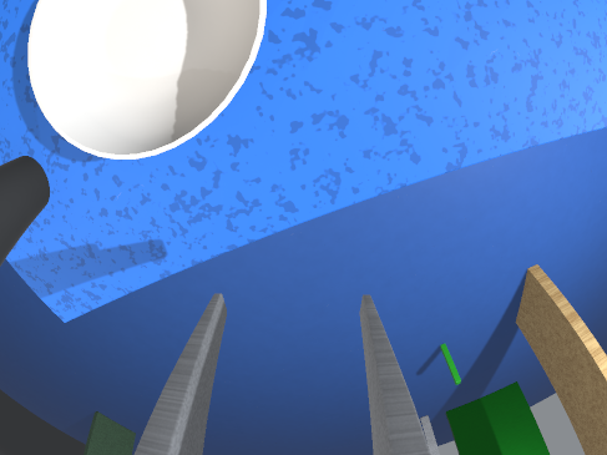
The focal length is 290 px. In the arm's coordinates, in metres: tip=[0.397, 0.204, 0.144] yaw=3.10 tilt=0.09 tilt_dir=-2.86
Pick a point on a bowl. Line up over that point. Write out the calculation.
Bowl: at (143, 50)
Where the gripper would land: (288, 216)
Gap right in the picture ~ -0.081 m
Gap up in the picture ~ 0.122 m
Picture right, in the arm's axes = (cos(yaw), sin(yaw)) = (cos(3.10), sin(3.10)) = (-0.999, 0.042)
Picture up, in the arm's axes = (-sin(yaw), cos(yaw)) = (-0.042, -0.999)
Move = gap right * picture right + gap up * picture up = -0.081 * (-0.999, 0.042) + 0.122 * (-0.042, -0.999) = (0.076, -0.125) m
New position = tip + move = (0.397, 0.204) + (0.076, -0.125) = (0.473, 0.079) m
Length of the move = sqrt(0.076**2 + (-0.125)**2) = 0.146 m
Lined up before moving (within 0.02 m)? 0.146 >= 0.02, so no
